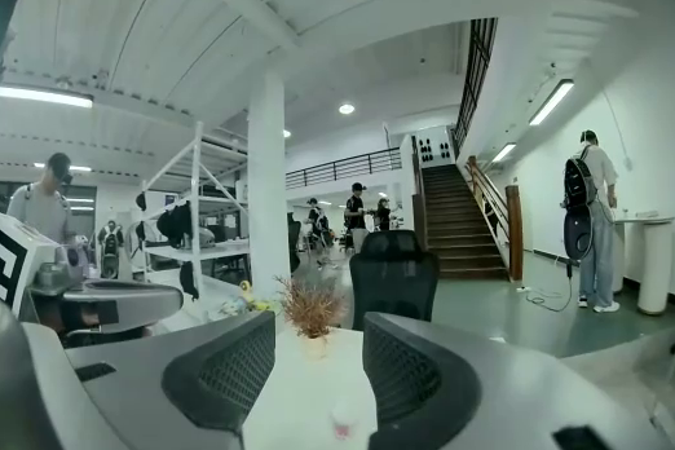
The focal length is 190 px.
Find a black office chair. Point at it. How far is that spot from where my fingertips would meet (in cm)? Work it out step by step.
Where the fingertips would meet: pixel (309, 308), depth ≈ 10.7 cm
Black office chair: pixel (392, 264), depth ≈ 104.0 cm
Ahead = object depth − fingertip depth = 104.0 − 10.7 = 93.3 cm
Right of the fingertips ≈ 40.2 cm
Down from the fingertips ≈ 21.6 cm
Total distance = √(ahead² + right² + down²) = √(93.3² + 40.2² + 21.6²) = 103.9 cm
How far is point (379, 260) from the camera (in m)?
1.08
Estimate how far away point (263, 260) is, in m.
1.44
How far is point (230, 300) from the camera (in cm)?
114.4
